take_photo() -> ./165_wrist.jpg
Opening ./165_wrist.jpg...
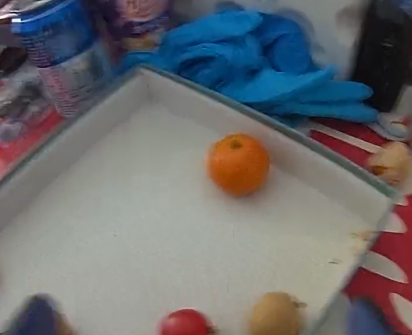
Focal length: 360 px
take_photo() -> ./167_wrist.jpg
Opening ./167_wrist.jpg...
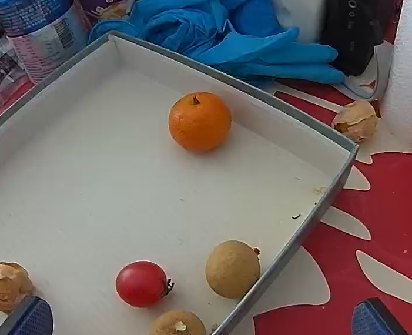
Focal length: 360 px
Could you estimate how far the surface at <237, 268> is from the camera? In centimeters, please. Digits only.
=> 16
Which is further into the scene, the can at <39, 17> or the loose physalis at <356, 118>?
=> can
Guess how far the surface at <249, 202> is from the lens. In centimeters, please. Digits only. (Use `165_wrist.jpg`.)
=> 22
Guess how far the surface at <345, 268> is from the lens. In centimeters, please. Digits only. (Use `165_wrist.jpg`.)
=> 18
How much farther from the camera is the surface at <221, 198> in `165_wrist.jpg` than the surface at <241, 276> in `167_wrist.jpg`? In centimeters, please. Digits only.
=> 6
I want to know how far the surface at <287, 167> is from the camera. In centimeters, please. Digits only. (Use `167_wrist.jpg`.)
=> 21
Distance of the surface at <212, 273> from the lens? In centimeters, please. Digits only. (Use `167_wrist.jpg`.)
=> 16
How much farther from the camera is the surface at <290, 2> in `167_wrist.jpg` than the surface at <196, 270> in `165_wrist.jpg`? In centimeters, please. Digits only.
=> 4
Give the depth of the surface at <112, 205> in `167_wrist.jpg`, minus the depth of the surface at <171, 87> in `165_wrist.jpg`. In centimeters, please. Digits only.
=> -5
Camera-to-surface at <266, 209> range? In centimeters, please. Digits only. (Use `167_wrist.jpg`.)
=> 19
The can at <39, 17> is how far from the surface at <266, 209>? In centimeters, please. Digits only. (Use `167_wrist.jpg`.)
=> 21
